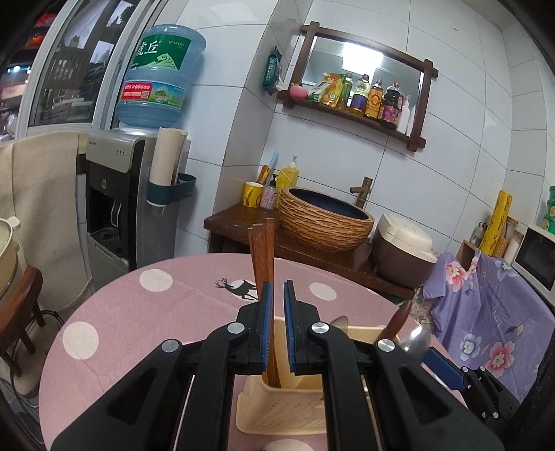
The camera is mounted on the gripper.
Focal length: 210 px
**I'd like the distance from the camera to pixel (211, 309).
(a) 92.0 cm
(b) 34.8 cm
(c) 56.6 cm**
b

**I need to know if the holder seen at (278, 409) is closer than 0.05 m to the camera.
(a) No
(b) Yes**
a

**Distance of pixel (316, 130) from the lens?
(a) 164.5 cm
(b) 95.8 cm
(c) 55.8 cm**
b

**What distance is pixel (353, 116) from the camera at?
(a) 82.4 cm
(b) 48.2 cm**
a

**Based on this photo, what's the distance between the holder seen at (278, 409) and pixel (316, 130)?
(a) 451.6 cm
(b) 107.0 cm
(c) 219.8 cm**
b

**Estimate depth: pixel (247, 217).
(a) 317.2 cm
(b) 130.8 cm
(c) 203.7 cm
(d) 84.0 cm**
d

